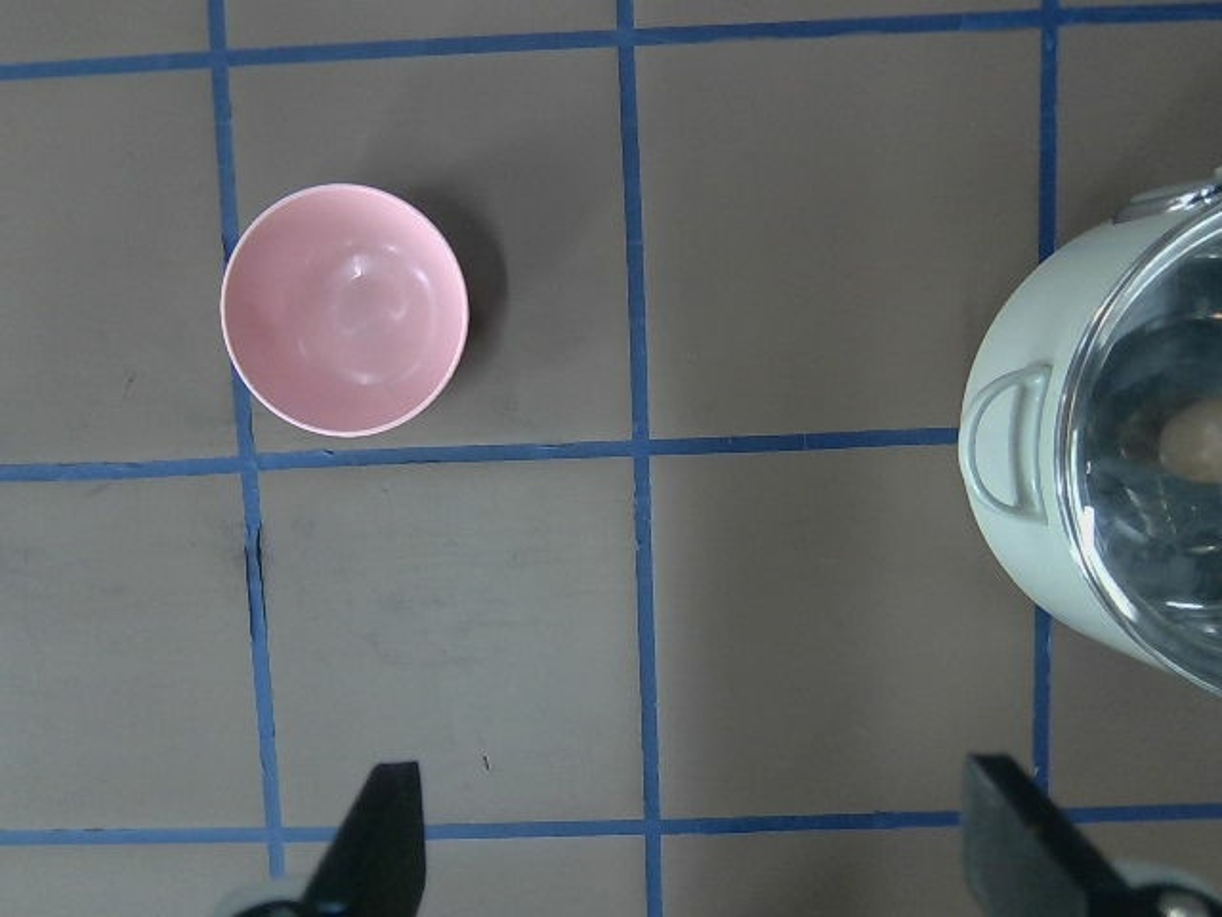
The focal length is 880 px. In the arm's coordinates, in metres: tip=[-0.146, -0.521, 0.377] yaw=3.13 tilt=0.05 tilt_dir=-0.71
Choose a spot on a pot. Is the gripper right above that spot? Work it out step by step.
Pot: at (1093, 402)
Where the gripper would land: (659, 509)
Error right in the image ~ 0.191 m
Error up in the image ~ 0.063 m
Image right, in the arm's axes = (cos(yaw), sin(yaw)) = (cos(3.13), sin(3.13)) = (-1.000, 0.012)
Image up, in the arm's axes = (-sin(yaw), cos(yaw)) = (-0.012, -1.000)
Move = error right * image right + error up * image up = 0.191 * (-1.000, 0.012) + 0.063 * (-0.012, -1.000) = (-0.192, -0.061) m
Target = tip + move = (-0.146, -0.521) + (-0.192, -0.061) = (-0.338, -0.582) m
Length of the move = sqrt((-0.192)**2 + (-0.061)**2) = 0.201 m
Lined up (within 0.02 m)? 0.201 >= 0.02, so no
